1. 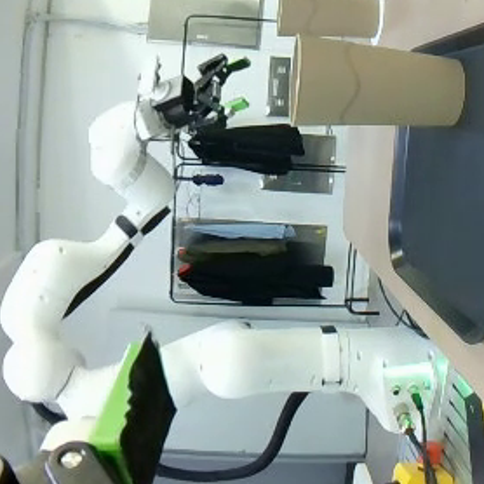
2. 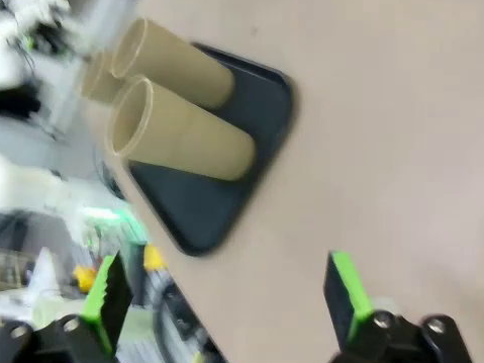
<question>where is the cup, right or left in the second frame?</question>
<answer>left</answer>
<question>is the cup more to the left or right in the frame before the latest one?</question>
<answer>right</answer>
